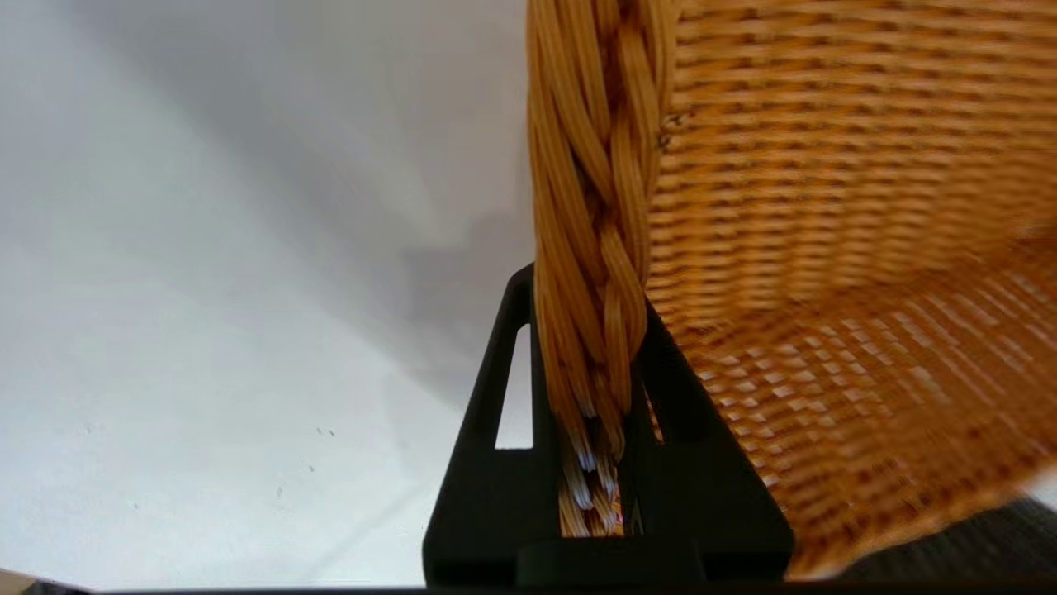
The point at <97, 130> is 0.000 m above the table.
